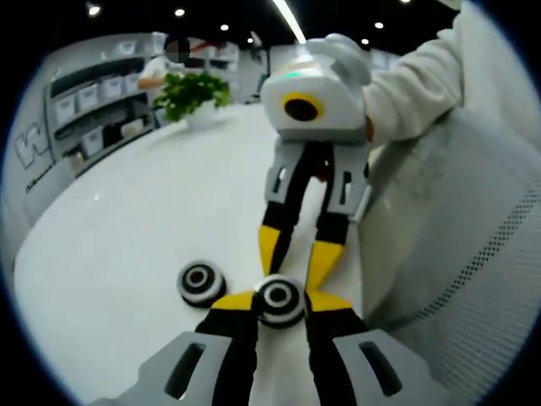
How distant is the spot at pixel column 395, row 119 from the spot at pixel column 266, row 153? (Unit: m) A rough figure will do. 0.29 metres
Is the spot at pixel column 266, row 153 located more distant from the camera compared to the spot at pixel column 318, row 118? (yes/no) yes
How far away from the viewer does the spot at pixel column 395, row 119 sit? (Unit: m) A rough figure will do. 0.17 metres
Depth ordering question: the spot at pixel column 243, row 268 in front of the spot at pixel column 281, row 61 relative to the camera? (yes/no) yes
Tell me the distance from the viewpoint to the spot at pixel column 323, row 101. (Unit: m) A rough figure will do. 0.10 metres
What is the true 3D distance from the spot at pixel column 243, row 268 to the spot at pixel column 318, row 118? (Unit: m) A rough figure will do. 0.15 metres
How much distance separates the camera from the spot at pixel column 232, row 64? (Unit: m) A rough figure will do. 3.07 metres
